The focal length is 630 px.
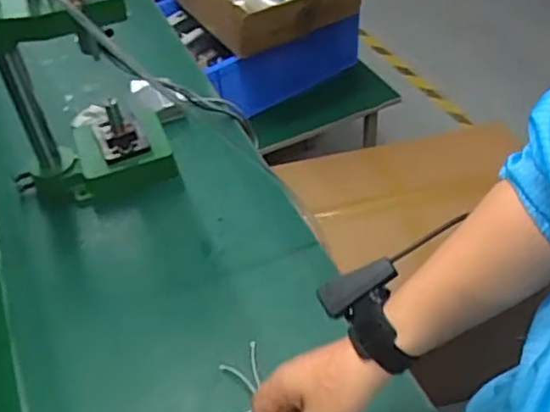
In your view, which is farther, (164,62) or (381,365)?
(164,62)

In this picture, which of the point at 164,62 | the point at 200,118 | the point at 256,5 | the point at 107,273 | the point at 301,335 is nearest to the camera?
the point at 301,335

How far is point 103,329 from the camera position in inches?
29.54

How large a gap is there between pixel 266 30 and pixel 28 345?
0.79 m

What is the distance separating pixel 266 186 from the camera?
89.6 cm

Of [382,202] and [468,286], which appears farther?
[382,202]

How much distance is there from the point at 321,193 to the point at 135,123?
17.58 inches

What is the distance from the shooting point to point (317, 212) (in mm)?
1226

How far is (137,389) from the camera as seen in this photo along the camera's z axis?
706 millimetres

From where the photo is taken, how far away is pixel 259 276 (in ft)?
2.63

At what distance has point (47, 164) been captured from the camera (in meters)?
0.91

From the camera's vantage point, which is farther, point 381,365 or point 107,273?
point 107,273

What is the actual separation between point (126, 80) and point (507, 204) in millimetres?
802

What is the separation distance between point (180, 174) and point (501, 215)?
21.73 inches

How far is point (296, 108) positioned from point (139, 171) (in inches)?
24.15

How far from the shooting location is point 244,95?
1.40 metres

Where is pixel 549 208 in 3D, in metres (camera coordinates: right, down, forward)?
(0.196, 0.002, 0.445)

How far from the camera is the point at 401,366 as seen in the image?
509 mm

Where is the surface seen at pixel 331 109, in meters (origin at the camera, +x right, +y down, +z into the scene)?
(0.132, -0.226, 1.446)

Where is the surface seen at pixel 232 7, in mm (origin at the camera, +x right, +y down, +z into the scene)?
(-87, -405, 1244)

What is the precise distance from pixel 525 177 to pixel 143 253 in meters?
0.53

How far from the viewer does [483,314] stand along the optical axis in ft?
1.62

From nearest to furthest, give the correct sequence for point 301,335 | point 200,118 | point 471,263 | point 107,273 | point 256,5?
point 471,263 → point 301,335 → point 107,273 → point 200,118 → point 256,5
